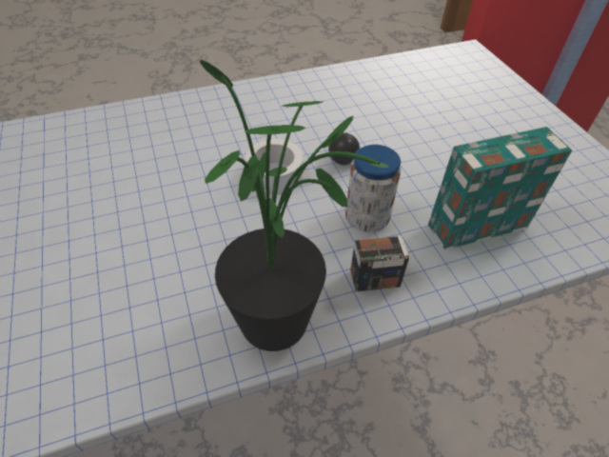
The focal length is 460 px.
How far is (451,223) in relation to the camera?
29.75 inches

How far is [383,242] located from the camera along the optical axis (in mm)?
705

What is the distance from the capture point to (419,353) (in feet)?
5.449

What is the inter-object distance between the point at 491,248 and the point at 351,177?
0.906 feet

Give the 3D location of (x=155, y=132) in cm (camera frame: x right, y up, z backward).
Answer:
(-31.9, 20.5, -99.5)

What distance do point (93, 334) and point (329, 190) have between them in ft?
1.520

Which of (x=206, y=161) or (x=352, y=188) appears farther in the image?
(x=206, y=161)

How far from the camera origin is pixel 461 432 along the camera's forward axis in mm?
1485

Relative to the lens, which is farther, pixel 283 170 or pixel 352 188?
pixel 352 188

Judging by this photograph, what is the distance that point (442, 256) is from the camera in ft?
2.588

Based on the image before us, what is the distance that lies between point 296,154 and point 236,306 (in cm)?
39.8

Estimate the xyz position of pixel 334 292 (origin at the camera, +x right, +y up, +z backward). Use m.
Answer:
(0.048, -0.102, -0.738)

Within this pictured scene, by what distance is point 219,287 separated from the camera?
586 millimetres

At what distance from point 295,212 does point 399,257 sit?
0.777ft

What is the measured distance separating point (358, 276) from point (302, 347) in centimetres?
13.6

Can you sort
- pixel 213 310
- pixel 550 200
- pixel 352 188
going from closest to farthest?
pixel 213 310
pixel 352 188
pixel 550 200

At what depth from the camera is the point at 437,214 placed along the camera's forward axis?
2.605ft

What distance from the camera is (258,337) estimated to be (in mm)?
625

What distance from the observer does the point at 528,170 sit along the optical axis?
27.60 inches

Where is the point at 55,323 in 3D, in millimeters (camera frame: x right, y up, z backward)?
(-372, -141, -694)

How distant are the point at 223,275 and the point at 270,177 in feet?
0.966

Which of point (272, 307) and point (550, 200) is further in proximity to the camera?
point (550, 200)

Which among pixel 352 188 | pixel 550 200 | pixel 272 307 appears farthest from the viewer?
pixel 550 200
